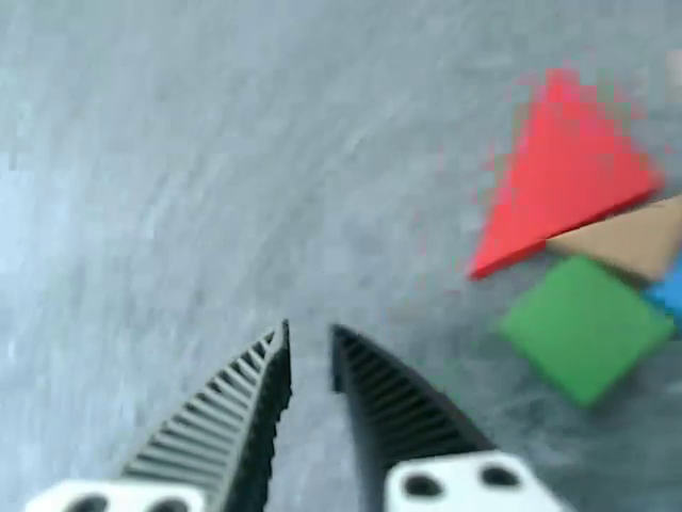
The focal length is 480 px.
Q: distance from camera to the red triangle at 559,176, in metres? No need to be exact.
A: Approximately 0.16 metres
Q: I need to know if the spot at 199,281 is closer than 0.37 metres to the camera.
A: Yes
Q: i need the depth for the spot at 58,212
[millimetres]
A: Approximately 215 millimetres
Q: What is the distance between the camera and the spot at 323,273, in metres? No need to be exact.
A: Approximately 0.17 metres
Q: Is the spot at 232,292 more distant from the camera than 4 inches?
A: Yes
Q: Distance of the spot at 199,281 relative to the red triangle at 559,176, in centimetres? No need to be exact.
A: Approximately 14 centimetres
